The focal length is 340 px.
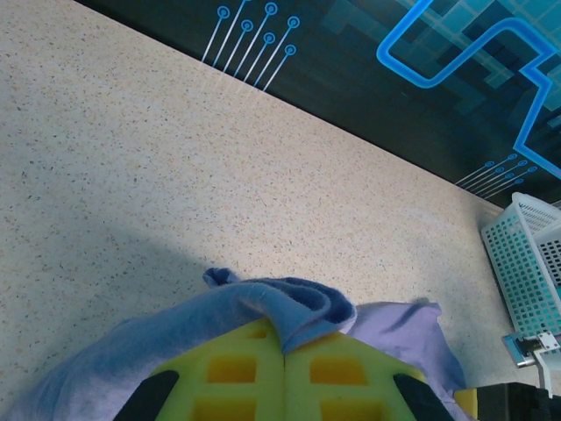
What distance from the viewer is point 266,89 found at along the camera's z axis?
22.84 inches

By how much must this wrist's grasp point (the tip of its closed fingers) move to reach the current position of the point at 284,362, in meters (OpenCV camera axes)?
(0.000, -0.004, -0.026)

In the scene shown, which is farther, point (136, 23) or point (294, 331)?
point (136, 23)

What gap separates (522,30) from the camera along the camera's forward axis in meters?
0.482

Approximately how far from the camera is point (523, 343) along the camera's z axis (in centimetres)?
43.9

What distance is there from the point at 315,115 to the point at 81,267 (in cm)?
45.5

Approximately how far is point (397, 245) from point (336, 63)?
1.029ft

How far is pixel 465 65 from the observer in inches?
20.88

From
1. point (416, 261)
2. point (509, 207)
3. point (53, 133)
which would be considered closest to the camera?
point (53, 133)

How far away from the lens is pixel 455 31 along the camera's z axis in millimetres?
486

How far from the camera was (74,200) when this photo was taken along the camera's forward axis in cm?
34.6

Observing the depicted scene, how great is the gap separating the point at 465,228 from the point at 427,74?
0.344m

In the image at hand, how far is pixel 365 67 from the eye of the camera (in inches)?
21.27

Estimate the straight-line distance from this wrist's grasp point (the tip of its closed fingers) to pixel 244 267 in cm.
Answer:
32.3

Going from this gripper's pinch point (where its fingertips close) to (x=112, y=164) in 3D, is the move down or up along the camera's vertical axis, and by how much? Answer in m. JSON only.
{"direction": "up", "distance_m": 0.086}

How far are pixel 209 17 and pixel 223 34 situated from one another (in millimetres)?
30

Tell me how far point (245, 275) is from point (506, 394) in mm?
348

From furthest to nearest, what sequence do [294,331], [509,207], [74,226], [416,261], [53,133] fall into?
[509,207]
[416,261]
[53,133]
[74,226]
[294,331]

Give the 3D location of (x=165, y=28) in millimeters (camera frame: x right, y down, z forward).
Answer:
(-169, -267, 497)

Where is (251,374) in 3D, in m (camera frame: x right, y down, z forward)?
(-0.006, 0.035, 0.072)

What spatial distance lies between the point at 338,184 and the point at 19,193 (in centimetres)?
42.7

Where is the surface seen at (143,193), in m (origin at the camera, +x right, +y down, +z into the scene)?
(-0.156, -0.019, 0.388)

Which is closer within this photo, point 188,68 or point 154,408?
point 154,408

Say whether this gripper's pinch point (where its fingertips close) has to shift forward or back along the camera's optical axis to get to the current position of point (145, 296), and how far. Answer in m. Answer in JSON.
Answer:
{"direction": "forward", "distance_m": 0.247}

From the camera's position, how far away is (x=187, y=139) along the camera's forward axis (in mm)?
452

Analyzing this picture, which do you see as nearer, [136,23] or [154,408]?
[154,408]

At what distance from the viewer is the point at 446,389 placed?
48.4cm
